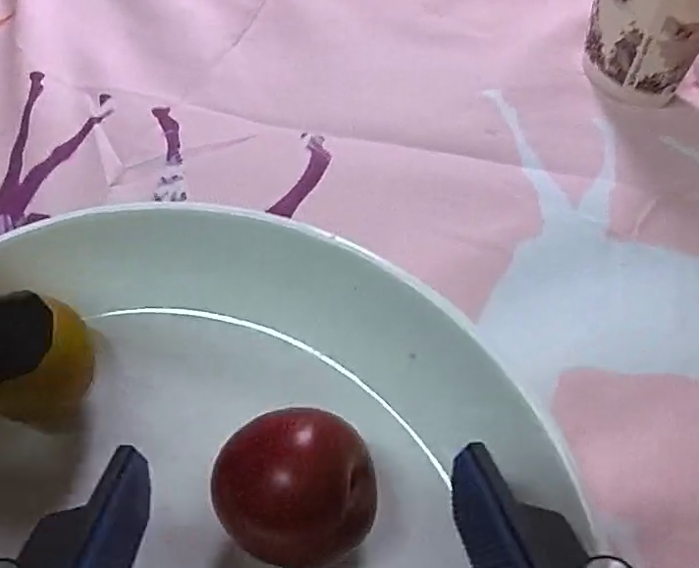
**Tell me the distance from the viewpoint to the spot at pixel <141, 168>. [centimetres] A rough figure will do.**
24 cm

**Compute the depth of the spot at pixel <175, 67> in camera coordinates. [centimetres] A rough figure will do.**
29 cm

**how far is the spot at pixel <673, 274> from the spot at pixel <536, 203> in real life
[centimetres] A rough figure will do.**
6 cm

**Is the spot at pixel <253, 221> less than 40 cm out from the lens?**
yep

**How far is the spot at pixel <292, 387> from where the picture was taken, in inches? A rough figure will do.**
7 in

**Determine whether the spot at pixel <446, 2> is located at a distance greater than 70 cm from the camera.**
nope

